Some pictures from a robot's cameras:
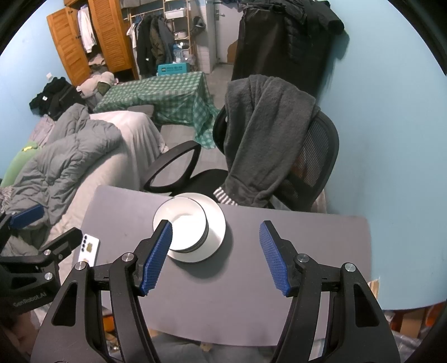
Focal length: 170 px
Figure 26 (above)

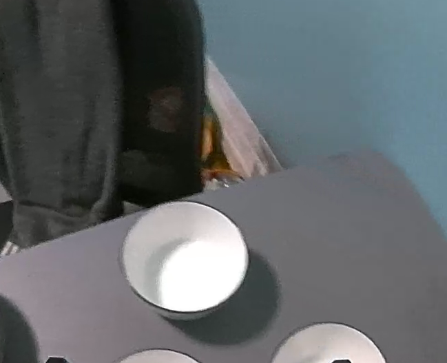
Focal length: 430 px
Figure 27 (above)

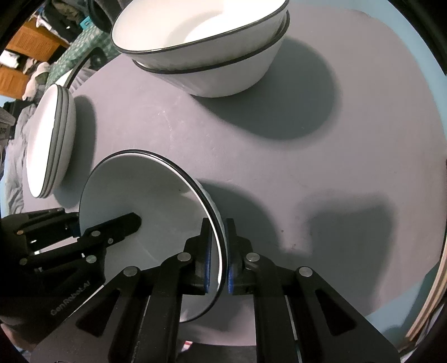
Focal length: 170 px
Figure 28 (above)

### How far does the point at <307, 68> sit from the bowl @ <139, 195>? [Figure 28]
7.5 inches

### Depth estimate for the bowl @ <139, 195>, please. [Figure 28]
5.3 inches

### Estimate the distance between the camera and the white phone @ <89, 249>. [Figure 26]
13.8 inches

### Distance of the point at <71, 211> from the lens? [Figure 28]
7.1 inches

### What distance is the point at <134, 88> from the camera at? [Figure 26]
51.4 inches

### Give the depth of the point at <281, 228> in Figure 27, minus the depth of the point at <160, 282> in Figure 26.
3.5 inches

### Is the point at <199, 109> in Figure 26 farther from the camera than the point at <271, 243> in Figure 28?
yep

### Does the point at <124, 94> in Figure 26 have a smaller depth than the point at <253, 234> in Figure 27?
nope

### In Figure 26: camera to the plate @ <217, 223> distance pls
14.0 inches

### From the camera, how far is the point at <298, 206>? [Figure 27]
17.1 inches

